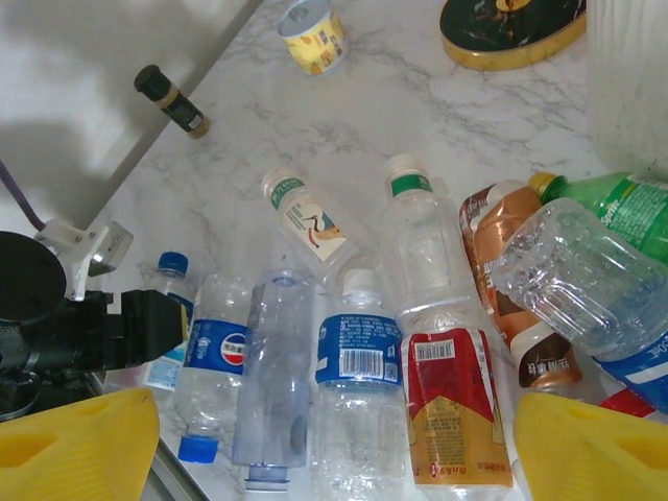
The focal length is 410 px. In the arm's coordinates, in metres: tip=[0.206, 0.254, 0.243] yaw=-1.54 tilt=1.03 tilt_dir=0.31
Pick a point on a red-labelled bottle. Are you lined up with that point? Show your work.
Red-labelled bottle: pixel (451, 413)
Going straight down, the gripper lands at: (467, 463)
Gap right in the picture ≈ -0.004 m
Gap up in the picture ≈ 0.026 m
Picture right, in the arm's axes = (cos(yaw), sin(yaw)) = (cos(-1.54), sin(-1.54)) = (0.031, -1.000)
Picture up, in the arm's axes = (-sin(yaw), cos(yaw)) = (1.000, 0.031)
Move = gap right × picture right + gap up × picture up = -0.004 × (0.031, -1.000) + 0.026 × (1.000, 0.031) = (0.026, 0.005) m
Goal = tip + move = (0.206, 0.254) + (0.026, 0.005) = (0.232, 0.259) m
Distance to move = √(0.026² + 0.005²) = 0.026 m
Lined up (within 0.02 m)? 0.026 ≥ 0.02, so no
